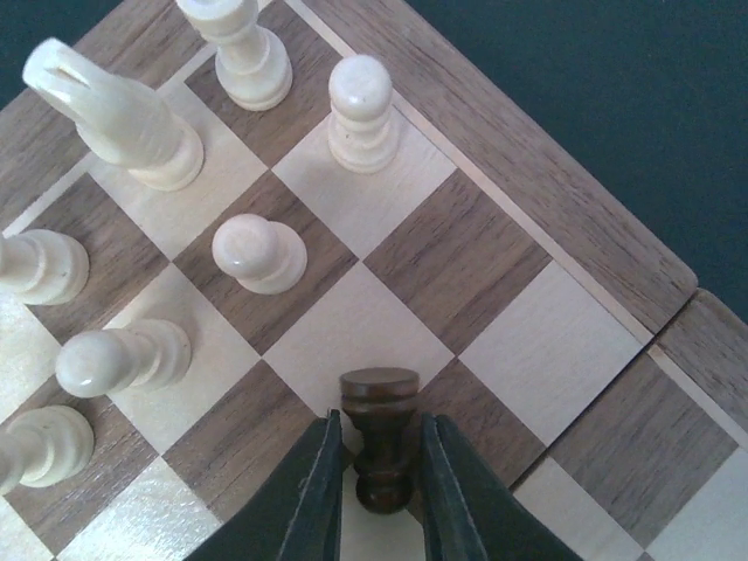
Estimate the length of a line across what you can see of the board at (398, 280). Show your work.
Actual span ~ 13.6 cm
Edges: (89, 280), (695, 280)
Apparent span = 695 - 89 = 606 px
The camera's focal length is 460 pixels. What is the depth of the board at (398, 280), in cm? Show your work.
Distance = focal length * actual span / apparent span = 460 * 13.6 / 606 = 10.3 cm
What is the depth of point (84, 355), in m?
0.07
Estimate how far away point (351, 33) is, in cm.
10.7
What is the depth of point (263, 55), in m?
0.09
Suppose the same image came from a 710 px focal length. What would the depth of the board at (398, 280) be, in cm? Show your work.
Distance = focal length * actual span / apparent span = 710 * 13.6 / 606 = 15.9 cm
